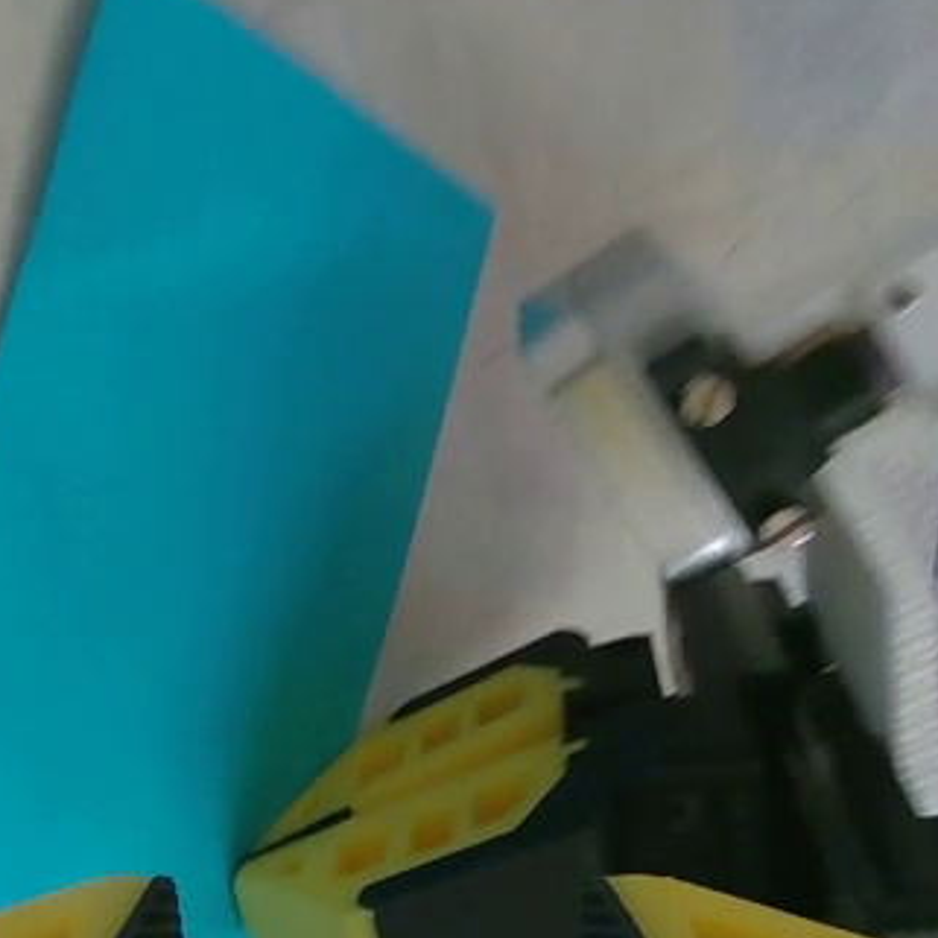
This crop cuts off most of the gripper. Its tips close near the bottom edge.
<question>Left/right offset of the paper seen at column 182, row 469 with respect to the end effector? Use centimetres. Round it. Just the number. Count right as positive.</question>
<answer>-3</answer>
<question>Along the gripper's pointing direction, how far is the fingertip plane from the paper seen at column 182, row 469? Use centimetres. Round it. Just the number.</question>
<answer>8</answer>
